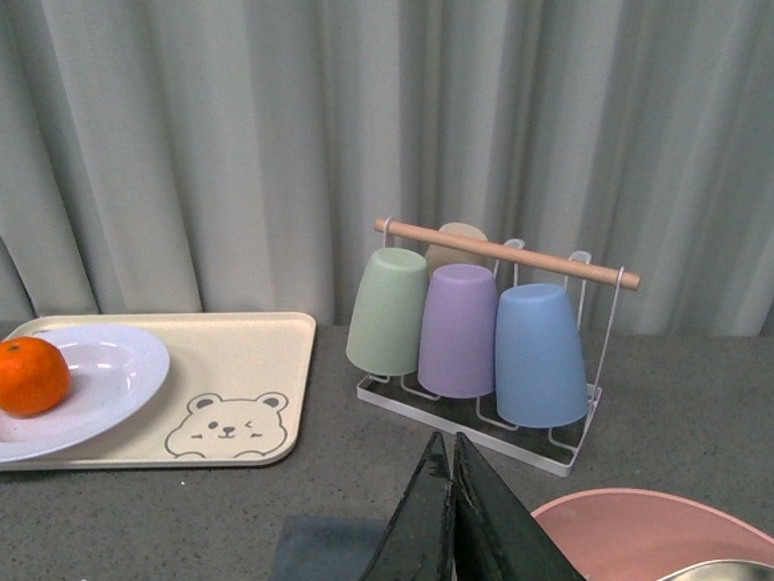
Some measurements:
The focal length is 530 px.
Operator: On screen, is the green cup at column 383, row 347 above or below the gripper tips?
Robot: above
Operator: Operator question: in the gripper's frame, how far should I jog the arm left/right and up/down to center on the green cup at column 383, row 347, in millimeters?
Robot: left: 17 millimeters, then down: 196 millimeters
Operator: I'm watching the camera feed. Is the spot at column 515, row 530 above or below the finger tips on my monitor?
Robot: below
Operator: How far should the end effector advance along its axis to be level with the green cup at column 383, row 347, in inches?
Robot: 13.6 inches
